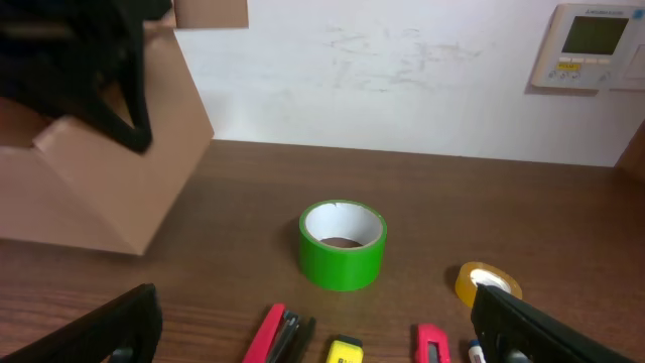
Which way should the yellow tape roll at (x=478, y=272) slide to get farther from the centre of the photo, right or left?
right
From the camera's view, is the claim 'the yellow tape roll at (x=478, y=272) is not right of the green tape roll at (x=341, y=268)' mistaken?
yes
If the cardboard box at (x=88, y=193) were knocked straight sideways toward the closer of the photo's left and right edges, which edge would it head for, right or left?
left
